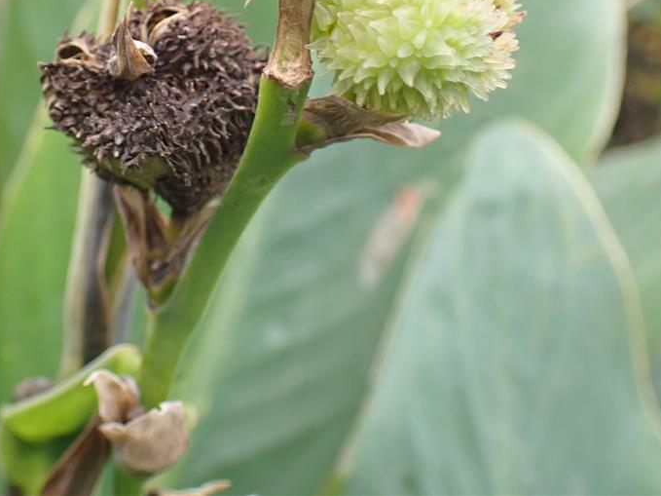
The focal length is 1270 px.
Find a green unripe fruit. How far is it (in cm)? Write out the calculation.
Location: (416, 28)
Opposite edges: (315, 23), (514, 35)
Apparent size = sqrt((514 - 315)**2 + (35 - 23)**2) = 199 px
Actual size ~ 2.5 cm
Depth = focal length * actual size / apparent size = 1270 * 2.5 / 199 = 16.0 cm
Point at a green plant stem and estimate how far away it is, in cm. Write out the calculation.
Location: (222, 237)
Opposite edges: (142, 398), (301, 87)
Apparent size = sqrt((301 - 142)**2 + (398 - 87)**2) = 349 px
Actual size ~ 4.8 cm
Depth = focal length * actual size / apparent size = 1270 * 4.8 / 349 = 17.5 cm
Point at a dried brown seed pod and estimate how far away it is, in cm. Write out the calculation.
Location: (160, 99)
Opposite edges: (43, 93), (253, 104)
Apparent size = sqrt((253 - 43)**2 + (104 - 93)**2) = 210 px
Actual size ~ 2.9 cm
Depth = focal length * actual size / apparent size = 1270 * 2.9 / 210 = 17.5 cm
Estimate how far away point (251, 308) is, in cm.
40.1
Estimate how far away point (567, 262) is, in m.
0.290
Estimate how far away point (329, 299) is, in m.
0.401
